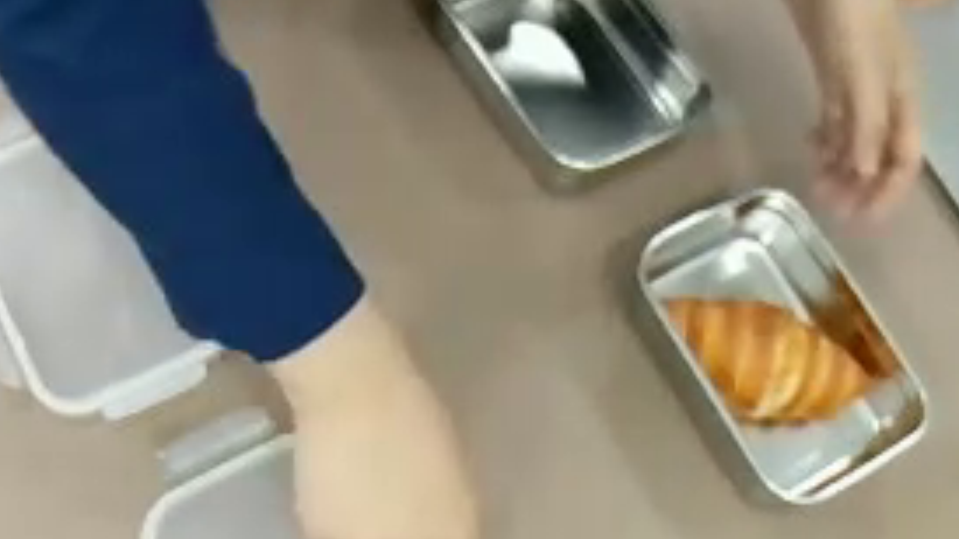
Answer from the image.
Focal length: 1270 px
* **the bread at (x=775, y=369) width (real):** 68 millimeters
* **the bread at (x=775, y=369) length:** 103 millimeters
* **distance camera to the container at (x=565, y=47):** 854 millimeters
